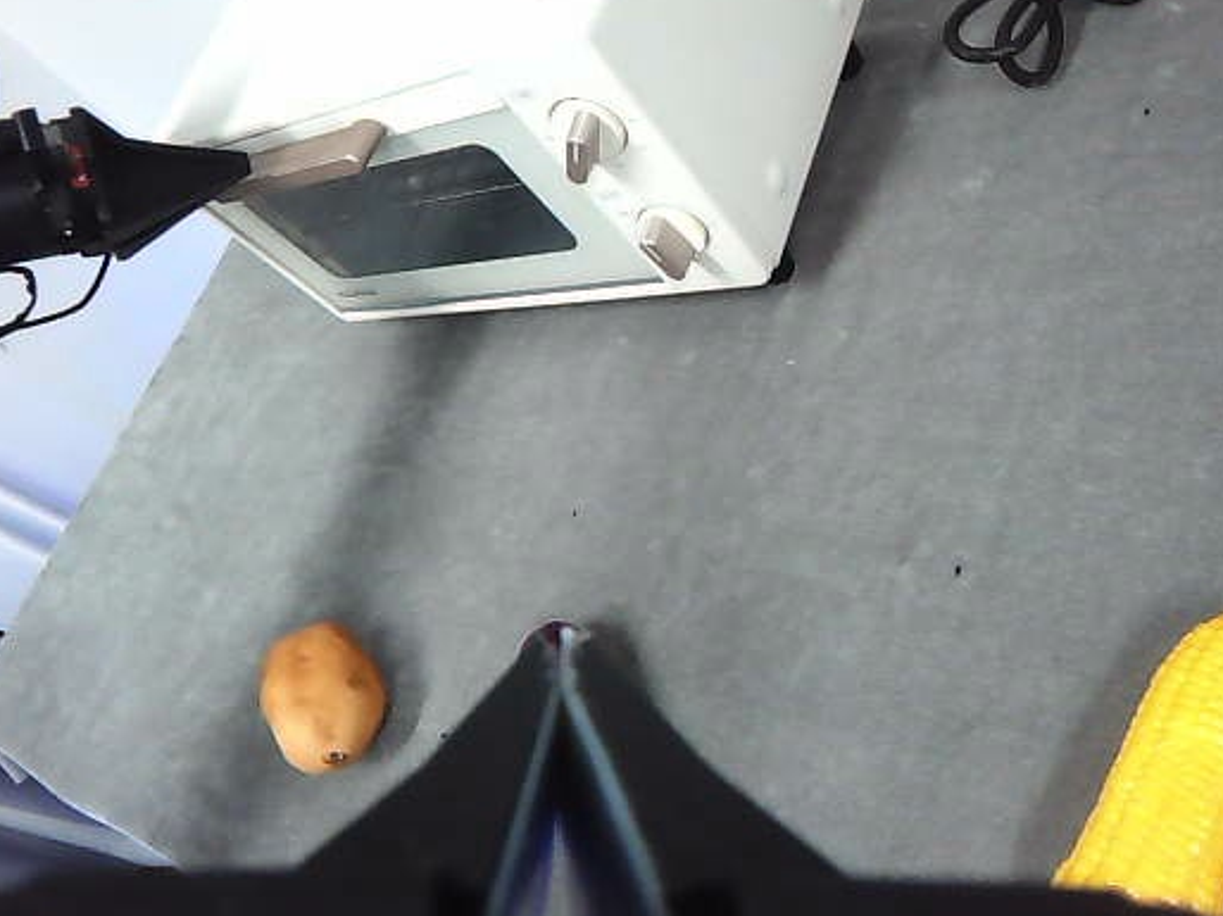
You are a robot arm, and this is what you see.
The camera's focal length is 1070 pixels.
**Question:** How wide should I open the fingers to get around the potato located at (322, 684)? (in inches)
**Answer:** A grasp on the potato located at (322, 684) requires a jaw opening of about 2.5 in.

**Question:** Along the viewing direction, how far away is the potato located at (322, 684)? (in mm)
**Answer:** The potato located at (322, 684) has a depth from the camera of 573 mm.

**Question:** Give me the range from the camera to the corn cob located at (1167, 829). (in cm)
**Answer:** The distance between the lens and the corn cob located at (1167, 829) is 32.4 cm.

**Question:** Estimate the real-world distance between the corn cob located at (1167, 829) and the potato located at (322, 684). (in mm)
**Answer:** The segment joining the corn cob located at (1167, 829) and the potato located at (322, 684) has a length of 399 mm.

